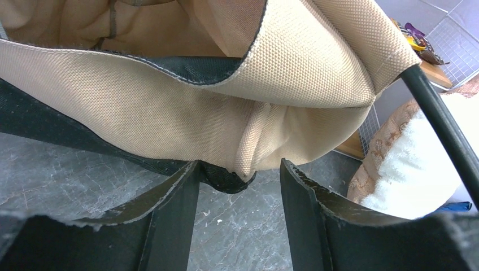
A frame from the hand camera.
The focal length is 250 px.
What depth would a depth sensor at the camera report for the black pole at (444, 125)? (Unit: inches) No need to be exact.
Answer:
3 inches
